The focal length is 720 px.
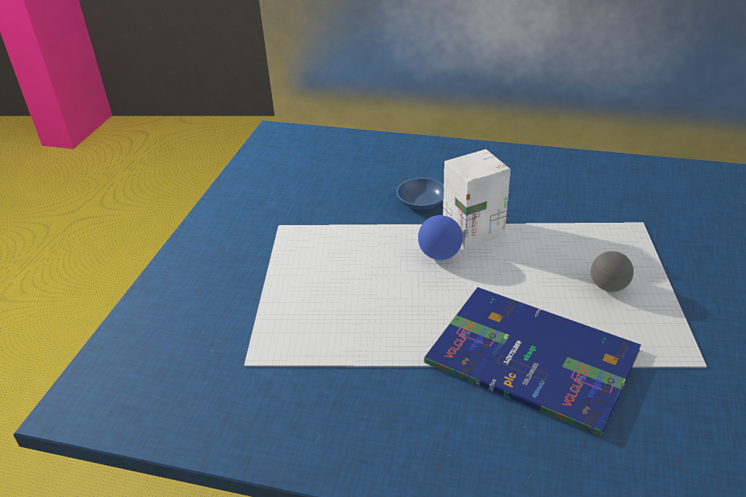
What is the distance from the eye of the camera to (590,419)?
0.82 m

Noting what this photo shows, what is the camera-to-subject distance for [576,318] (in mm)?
965

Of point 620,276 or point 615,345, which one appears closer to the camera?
point 615,345

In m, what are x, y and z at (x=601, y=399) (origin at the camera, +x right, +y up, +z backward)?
(0.268, -0.177, -0.842)

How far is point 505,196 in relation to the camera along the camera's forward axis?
42.10 inches

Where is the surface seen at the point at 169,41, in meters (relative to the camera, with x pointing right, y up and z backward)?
(-0.948, 0.962, -3.334)

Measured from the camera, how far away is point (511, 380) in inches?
34.24

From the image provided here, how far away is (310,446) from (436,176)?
1.961 feet

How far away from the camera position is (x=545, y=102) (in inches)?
54.36

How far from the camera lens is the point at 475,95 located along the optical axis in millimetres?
1408

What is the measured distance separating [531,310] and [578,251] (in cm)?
16.8

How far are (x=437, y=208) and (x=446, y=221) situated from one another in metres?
0.15

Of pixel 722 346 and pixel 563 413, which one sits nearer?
pixel 563 413

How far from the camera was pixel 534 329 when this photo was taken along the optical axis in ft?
3.08

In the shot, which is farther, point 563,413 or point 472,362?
point 472,362

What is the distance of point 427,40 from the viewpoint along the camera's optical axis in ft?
4.48

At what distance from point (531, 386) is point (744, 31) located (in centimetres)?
77.4

